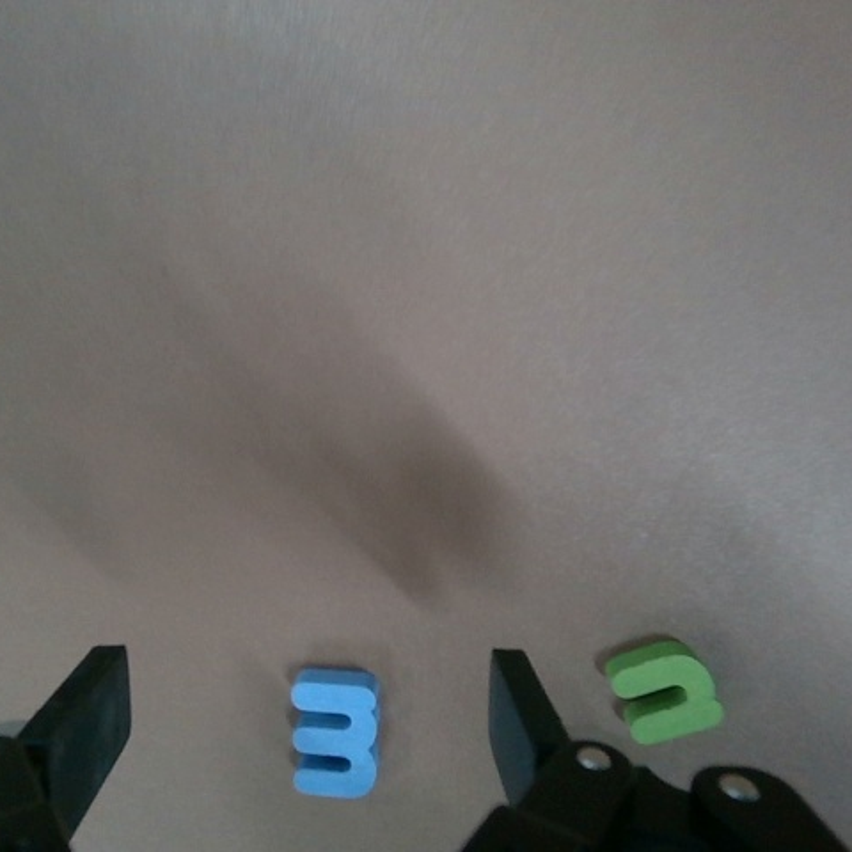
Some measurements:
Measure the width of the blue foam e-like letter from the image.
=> around 1.0 inches
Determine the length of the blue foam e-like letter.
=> around 1.5 inches
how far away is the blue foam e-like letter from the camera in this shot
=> around 7.5 inches
